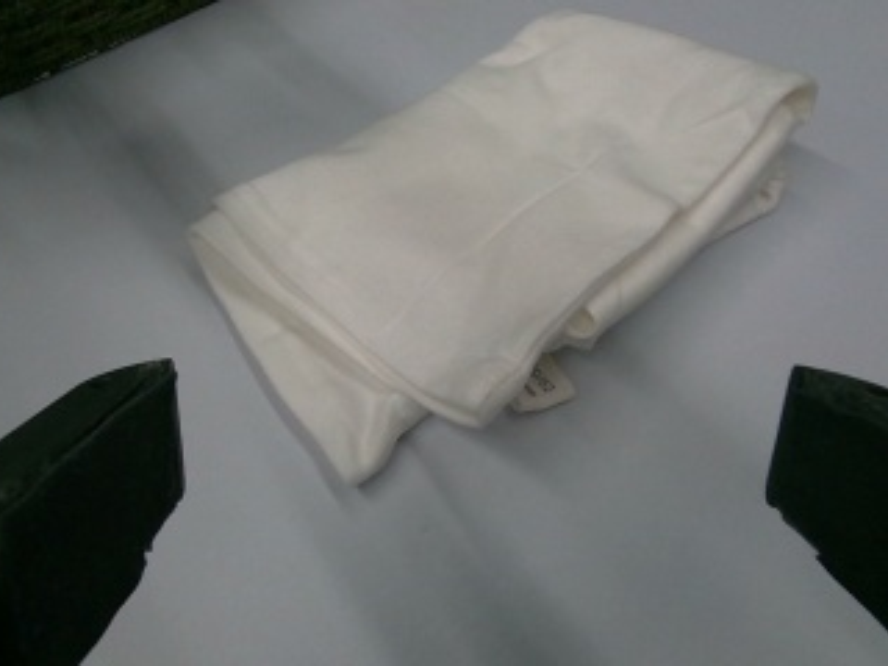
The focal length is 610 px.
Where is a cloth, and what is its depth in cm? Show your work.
Location: (506, 231)
Opposite edges: (261, 368), (798, 72)
Size in pixels = sqrt((798 - 261)**2 + (368 - 72)**2) = 613 px
Real size ~ 21.8 cm
Depth = focal length * real size / size in pixels = 610 * 21.8 / 613 = 21.7 cm
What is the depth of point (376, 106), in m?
0.295
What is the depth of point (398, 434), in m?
0.193
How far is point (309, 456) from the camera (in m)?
0.198
